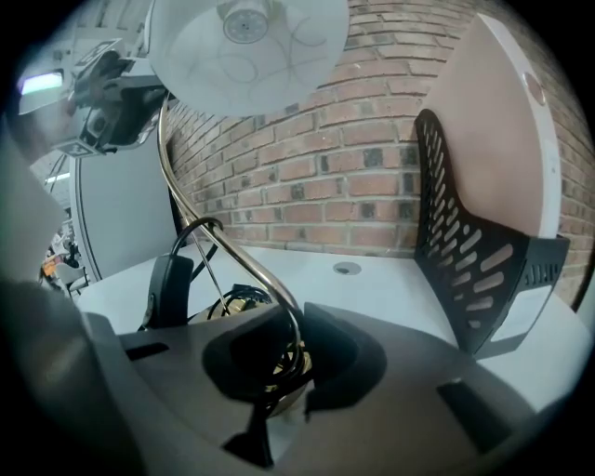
Between the spot at (377, 260) and the spot at (296, 169), the one closer to the camera is the spot at (377, 260).
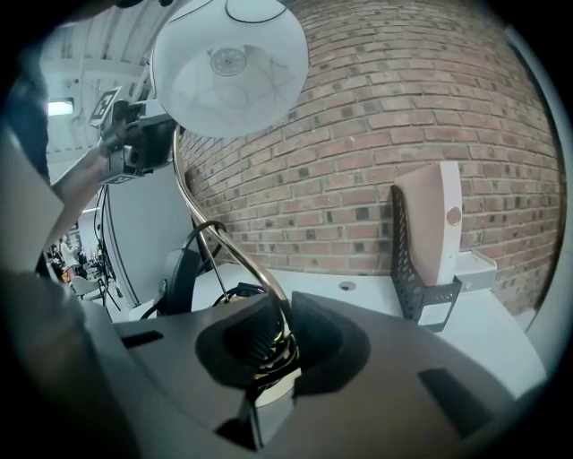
Between the spot at (404, 154) and the spot at (176, 202), the one closer to the camera is the spot at (404, 154).
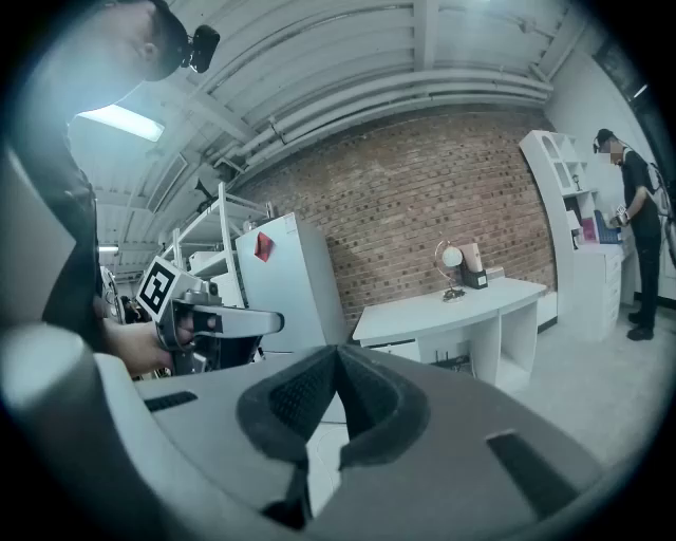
Between the spot at (357, 186) and the lamp near (452, 257), the one closer to the camera is the lamp near (452, 257).
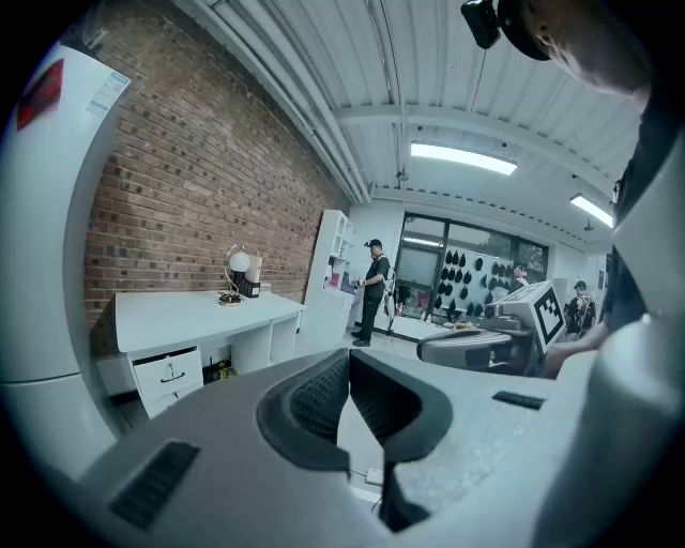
Between the spot at (315, 326) and the spot at (475, 309), the one closer to the camera is the spot at (315, 326).
